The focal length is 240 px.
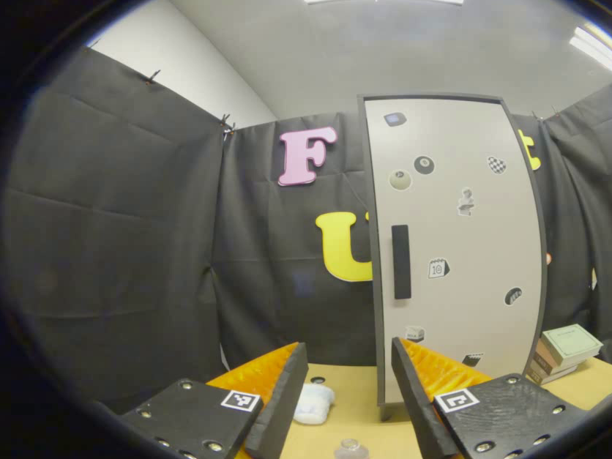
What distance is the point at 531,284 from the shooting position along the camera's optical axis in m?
0.285

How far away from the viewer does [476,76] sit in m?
1.304

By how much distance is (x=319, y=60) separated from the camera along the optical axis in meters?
1.602

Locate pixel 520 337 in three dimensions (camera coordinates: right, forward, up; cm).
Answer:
(41.1, 26.9, -25.6)

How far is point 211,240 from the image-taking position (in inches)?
40.55

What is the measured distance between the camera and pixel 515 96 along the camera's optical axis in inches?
51.86

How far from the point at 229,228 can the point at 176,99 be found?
0.766m

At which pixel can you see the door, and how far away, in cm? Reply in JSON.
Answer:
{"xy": [457, 248], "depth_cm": 35.3}

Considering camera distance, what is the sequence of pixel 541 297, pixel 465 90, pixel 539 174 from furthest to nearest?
pixel 465 90, pixel 539 174, pixel 541 297

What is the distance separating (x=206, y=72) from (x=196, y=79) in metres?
0.166

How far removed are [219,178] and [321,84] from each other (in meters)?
1.700

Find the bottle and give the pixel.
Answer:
(353, 456)

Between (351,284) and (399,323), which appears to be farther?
(351,284)

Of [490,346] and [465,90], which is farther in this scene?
[465,90]

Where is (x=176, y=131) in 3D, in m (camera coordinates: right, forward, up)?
(-0.608, 0.859, 0.485)

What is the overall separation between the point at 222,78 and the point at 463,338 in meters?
2.327

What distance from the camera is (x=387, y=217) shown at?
40.3 centimetres

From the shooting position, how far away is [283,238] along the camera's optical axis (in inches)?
38.00

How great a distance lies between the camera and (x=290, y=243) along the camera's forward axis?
3.127 feet
